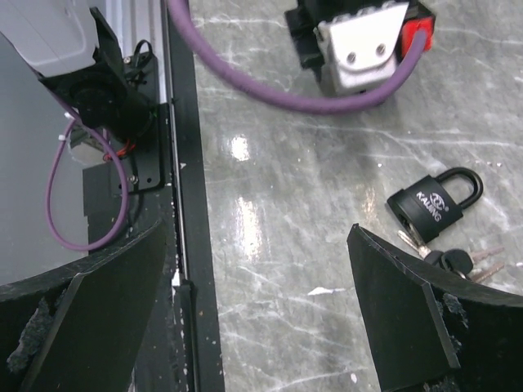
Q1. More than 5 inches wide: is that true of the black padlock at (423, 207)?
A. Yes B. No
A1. B

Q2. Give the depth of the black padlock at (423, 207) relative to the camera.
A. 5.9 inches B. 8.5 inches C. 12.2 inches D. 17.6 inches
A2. C

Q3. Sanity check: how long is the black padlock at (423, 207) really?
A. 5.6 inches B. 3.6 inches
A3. B

